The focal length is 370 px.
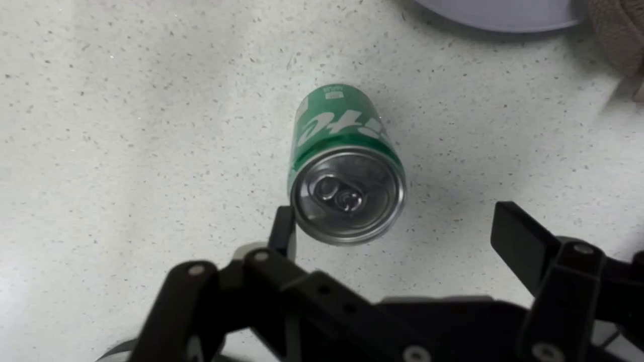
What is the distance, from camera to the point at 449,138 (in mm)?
271

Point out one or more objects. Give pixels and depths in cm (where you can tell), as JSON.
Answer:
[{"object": "plate", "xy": [502, 15]}, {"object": "green soda can", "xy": [347, 161], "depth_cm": 15.8}]

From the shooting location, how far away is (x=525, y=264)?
135 mm

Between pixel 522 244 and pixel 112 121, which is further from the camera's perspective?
pixel 112 121

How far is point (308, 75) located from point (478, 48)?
11.3 centimetres

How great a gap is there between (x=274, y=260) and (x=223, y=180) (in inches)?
7.05

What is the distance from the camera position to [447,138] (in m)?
0.271

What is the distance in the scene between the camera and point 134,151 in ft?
0.854

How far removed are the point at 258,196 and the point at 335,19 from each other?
0.139 m

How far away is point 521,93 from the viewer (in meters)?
0.258

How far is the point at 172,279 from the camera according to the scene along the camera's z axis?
3.98 inches

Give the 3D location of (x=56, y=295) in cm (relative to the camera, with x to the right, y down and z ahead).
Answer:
(-23.4, 10.3, 32.0)

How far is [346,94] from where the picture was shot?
21.8cm

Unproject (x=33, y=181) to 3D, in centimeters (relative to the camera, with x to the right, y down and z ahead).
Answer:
(-21.2, 0.3, 26.6)

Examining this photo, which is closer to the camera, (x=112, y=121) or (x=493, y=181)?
(x=112, y=121)

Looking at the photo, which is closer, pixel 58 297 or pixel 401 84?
pixel 401 84

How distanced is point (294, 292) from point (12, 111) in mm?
259

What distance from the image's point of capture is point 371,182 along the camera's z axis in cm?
16.4
